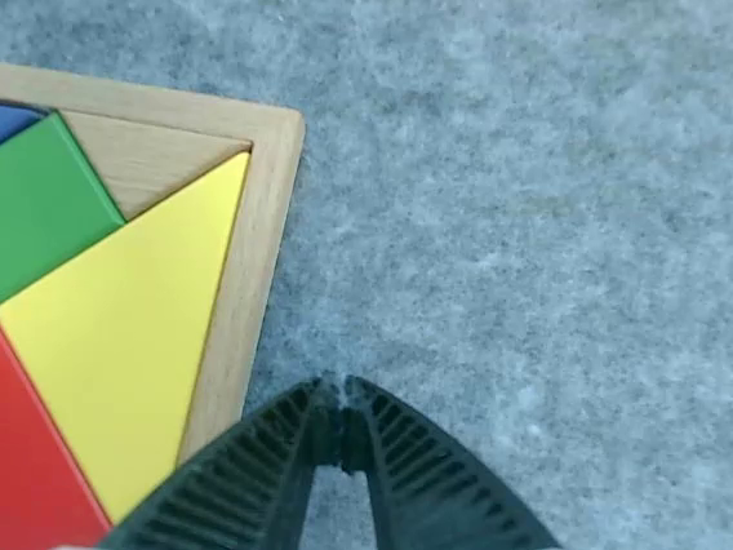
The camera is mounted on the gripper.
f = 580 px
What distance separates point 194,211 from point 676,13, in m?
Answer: 0.135 m.
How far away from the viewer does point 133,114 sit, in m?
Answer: 0.143 m.
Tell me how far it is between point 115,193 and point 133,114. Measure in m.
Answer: 0.020 m.
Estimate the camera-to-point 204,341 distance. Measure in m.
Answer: 0.132 m.
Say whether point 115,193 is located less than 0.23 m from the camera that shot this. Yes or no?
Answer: Yes.
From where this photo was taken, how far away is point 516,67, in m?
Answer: 0.152 m.
